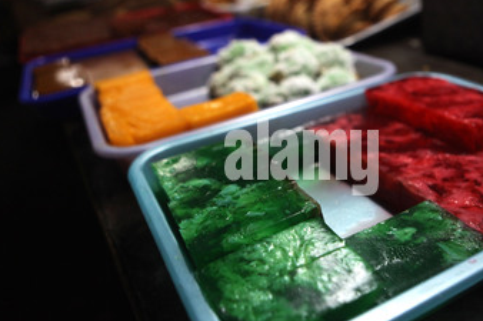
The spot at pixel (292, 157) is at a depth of 476 millimetres.
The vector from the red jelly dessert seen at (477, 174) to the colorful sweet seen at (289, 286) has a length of 166 millimetres.
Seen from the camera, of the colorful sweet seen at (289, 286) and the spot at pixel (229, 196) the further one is the spot at pixel (229, 196).
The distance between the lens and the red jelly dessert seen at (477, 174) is 418 millimetres.
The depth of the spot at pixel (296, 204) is 378 millimetres.
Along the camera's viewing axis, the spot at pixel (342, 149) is 463 millimetres out.
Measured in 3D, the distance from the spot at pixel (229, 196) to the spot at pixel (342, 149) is 107 millimetres.
